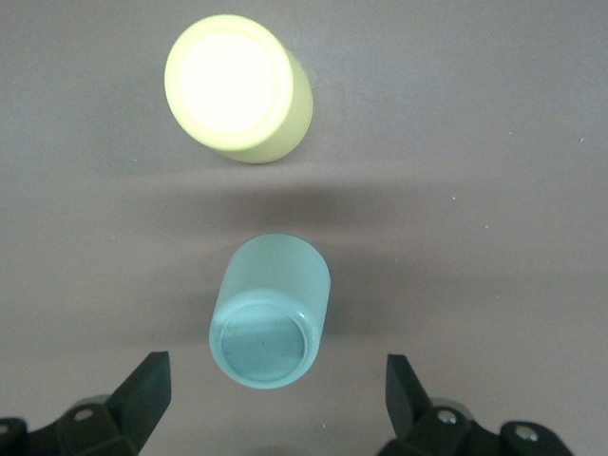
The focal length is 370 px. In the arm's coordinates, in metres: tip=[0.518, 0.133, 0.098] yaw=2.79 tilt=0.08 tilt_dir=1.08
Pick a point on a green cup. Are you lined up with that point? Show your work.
Green cup: at (271, 312)
Spot straight below the gripper: (284, 340)
Offset right in the image ≈ -0.007 m
Offset up in the image ≈ 0.016 m
Image right, in the arm's axes = (cos(yaw), sin(yaw)) = (cos(2.79), sin(2.79)) = (-0.939, 0.344)
Image up, in the arm's axes = (-sin(yaw), cos(yaw)) = (-0.344, -0.939)
Move = offset right * image right + offset up * image up = -0.007 * (-0.939, 0.344) + 0.016 * (-0.344, -0.939) = (0.001, -0.017) m
Target = tip + move = (0.518, 0.133) + (0.001, -0.017) = (0.519, 0.116) m
Distance to move = sqrt(0.001^2 + (-0.017)^2) = 0.017 m
Lined up (within 0.02 m)? 0.017 < 0.02, so yes
